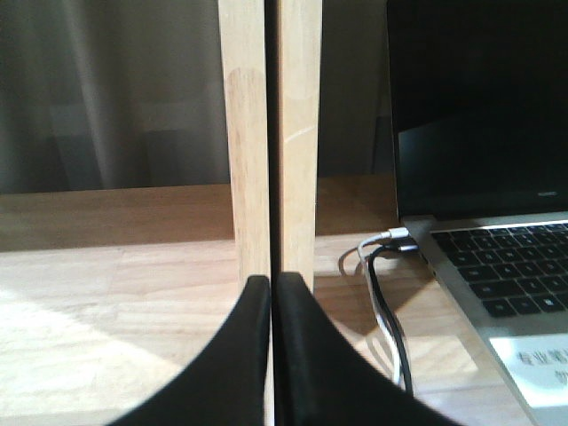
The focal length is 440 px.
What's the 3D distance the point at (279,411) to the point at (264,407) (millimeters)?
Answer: Best guess: 128 mm.
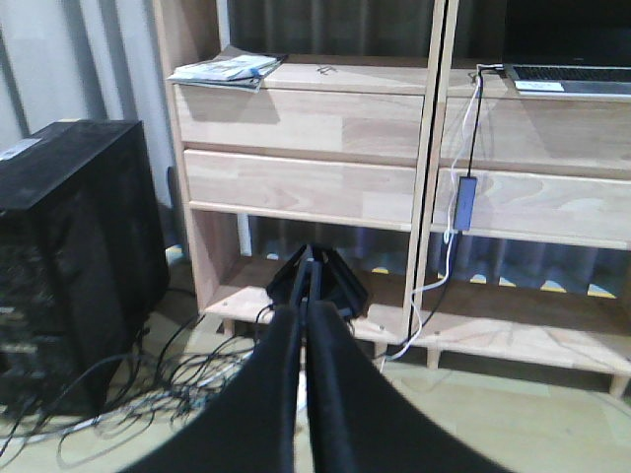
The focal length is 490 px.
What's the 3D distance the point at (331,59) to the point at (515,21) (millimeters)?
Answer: Best guess: 417 mm.
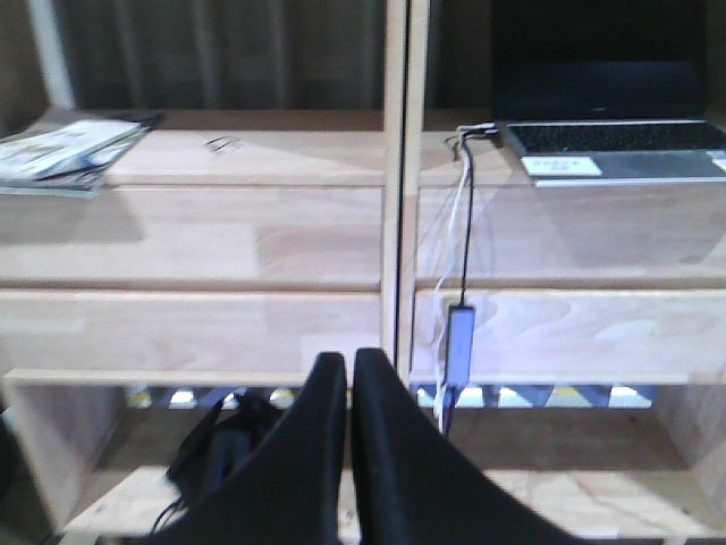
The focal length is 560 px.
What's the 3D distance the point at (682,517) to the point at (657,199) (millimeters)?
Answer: Best guess: 660 mm.
